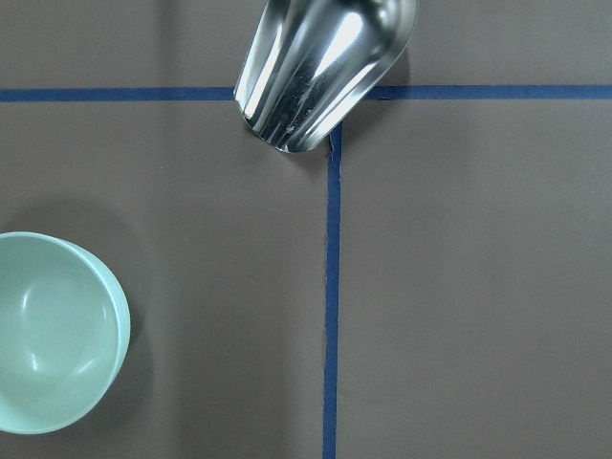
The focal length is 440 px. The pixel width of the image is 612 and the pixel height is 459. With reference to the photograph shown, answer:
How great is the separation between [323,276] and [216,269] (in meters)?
0.082

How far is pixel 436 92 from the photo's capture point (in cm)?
32.2

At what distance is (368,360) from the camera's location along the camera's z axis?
1.089 ft

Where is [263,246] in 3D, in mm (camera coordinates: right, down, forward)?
(-33, 14, 336)

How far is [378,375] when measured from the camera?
0.332m

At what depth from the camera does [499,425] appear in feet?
1.066

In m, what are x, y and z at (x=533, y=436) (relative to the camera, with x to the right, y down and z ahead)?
(0.166, 0.153, 0.323)

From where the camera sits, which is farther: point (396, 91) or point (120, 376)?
point (120, 376)

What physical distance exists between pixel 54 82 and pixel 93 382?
23.1 cm

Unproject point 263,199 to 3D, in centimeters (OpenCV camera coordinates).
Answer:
(-3.3, -2.2, 33.5)

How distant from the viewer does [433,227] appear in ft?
1.067

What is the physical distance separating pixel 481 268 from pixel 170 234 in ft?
0.771

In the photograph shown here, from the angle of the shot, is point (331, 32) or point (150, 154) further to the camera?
point (150, 154)

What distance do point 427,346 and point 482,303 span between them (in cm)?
5.1

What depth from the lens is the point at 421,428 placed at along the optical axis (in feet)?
1.082

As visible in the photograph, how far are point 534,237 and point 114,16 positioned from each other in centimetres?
35.6

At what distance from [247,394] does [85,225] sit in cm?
18.3

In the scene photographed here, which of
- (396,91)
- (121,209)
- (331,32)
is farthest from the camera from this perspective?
(121,209)

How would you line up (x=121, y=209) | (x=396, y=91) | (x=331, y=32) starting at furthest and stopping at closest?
(x=121, y=209)
(x=396, y=91)
(x=331, y=32)

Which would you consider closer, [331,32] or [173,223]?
[331,32]

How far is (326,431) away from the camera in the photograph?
13.21 inches

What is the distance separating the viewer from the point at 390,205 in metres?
0.327

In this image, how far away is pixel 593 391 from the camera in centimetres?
31.9
